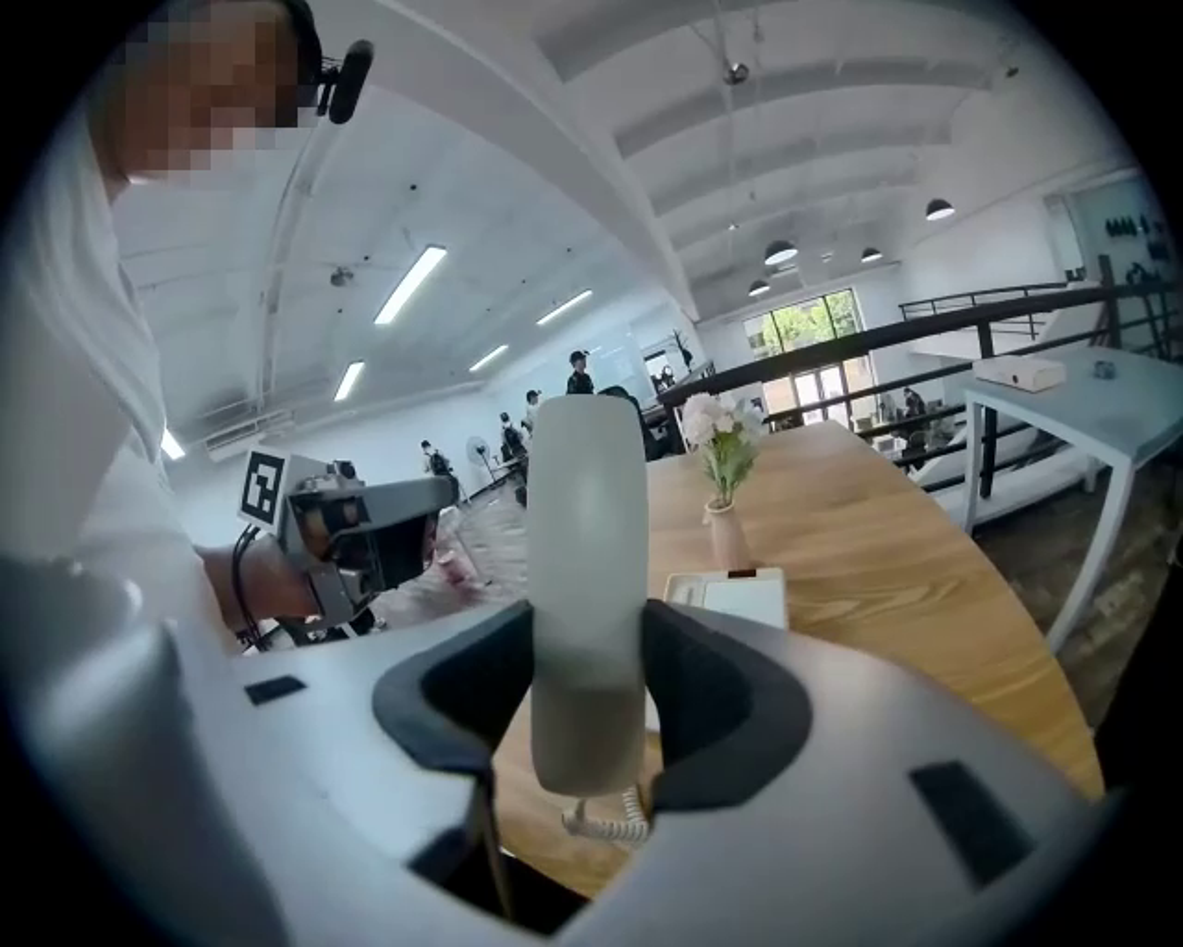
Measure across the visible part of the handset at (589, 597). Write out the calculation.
Physical span: about 4.3 cm
Endpoints: (529, 597), (646, 597)
Span in the image = 646 - 529 = 117 px
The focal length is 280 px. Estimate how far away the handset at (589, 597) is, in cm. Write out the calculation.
Depth = focal length * physical span / span in the image = 280 * 4.3 / 117 = 10.3 cm
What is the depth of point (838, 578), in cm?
31.2
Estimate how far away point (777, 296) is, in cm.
490.7
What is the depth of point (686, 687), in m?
0.069
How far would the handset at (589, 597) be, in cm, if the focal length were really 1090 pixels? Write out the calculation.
Depth = focal length * physical span / span in the image = 1090 * 4.3 / 117 = 40.1 cm
